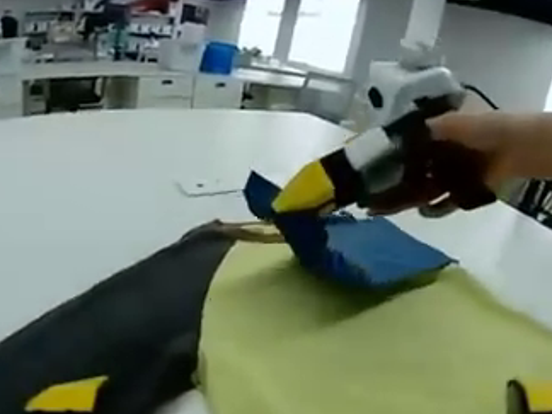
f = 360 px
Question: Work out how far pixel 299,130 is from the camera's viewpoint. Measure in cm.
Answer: about 102.6 centimeters

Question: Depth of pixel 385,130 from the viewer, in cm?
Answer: about 24.7 centimeters

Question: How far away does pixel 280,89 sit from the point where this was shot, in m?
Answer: about 3.200 meters

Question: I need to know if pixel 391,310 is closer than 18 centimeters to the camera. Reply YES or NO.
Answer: NO

